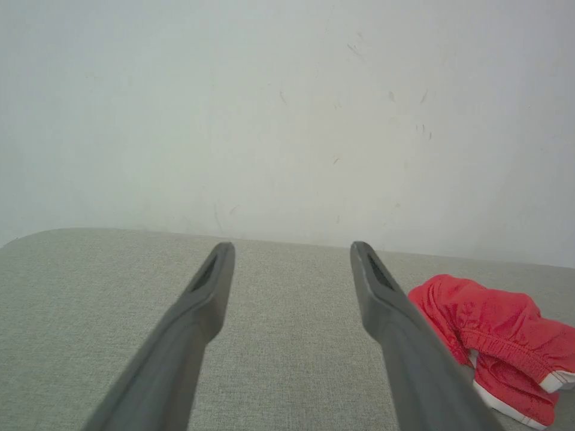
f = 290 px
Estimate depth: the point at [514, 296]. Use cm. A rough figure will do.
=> Around 27 cm.
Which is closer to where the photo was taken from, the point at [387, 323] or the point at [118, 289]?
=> The point at [387, 323].
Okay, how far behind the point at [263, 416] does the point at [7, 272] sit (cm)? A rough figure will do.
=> Around 15 cm.
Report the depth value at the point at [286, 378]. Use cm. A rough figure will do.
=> Around 25 cm.
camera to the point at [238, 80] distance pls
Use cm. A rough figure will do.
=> Around 55 cm.
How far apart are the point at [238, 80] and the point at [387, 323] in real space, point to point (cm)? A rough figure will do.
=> Around 56 cm.
